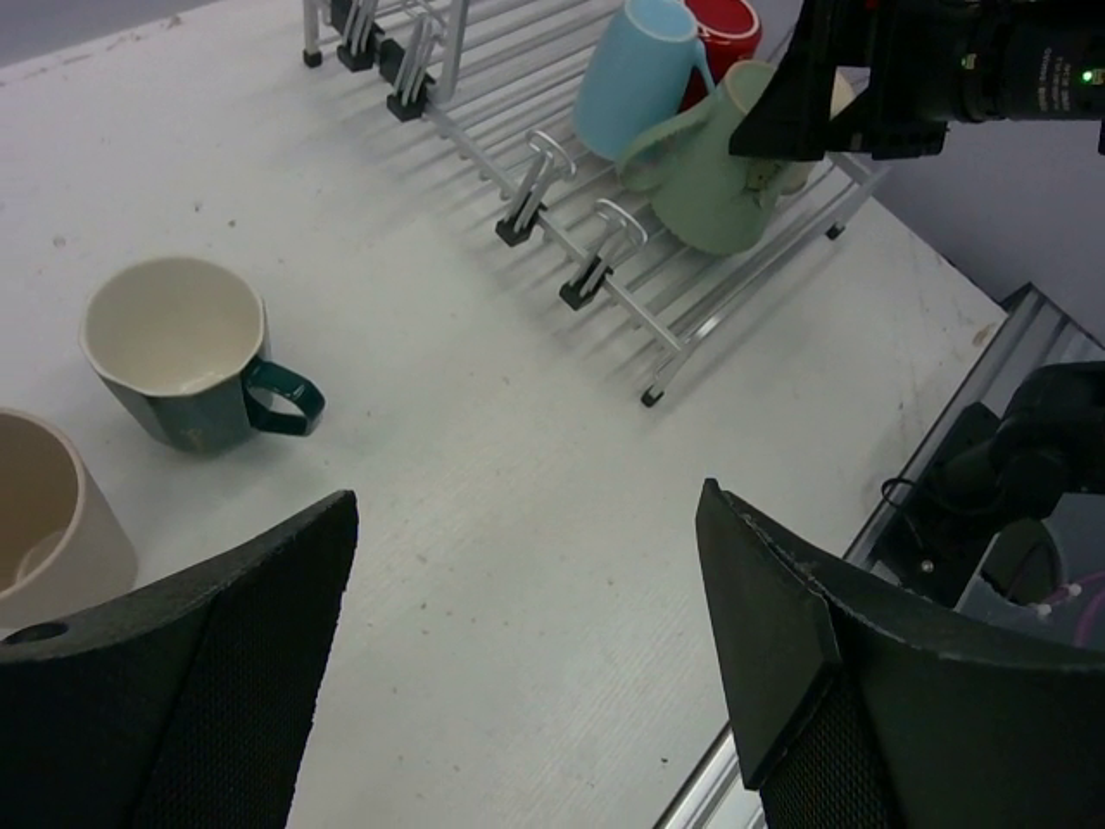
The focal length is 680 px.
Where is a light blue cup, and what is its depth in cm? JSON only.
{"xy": [650, 47], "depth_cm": 47.5}
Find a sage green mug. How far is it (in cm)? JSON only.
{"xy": [712, 197], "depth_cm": 50.0}
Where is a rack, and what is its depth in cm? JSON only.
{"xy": [489, 69], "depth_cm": 63.1}
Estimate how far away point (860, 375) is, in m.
0.592
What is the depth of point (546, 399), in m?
0.498
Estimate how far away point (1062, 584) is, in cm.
54.0
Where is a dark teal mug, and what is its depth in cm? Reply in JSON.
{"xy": [175, 332], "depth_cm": 36.3}
